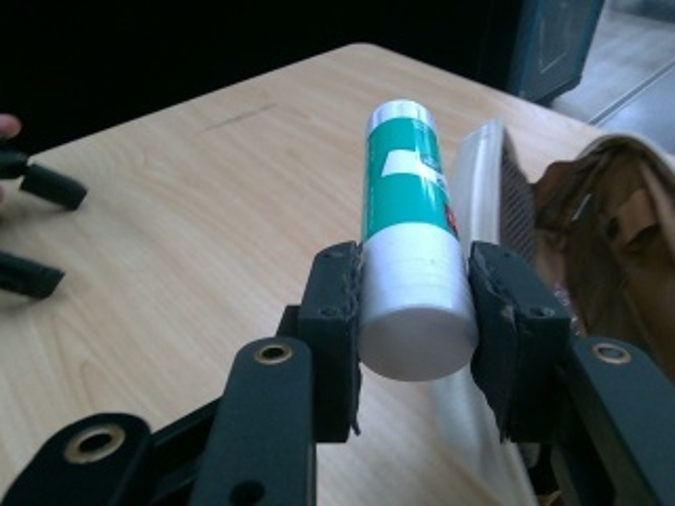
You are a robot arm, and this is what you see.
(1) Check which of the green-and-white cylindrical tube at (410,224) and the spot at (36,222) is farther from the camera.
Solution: That would be the spot at (36,222).
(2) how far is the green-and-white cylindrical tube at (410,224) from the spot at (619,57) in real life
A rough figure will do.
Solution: Somewhere around 2.71 m.
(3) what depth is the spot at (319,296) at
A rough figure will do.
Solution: Roughly 0.08 m.
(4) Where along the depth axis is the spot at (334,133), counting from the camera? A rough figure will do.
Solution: 0.45 m, roughly.
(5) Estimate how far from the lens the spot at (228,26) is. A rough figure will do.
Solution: Depth: 1.08 m.
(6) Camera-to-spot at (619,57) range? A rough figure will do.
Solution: Somewhere near 2.20 m.
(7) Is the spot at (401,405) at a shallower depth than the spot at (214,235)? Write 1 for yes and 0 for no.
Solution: 1
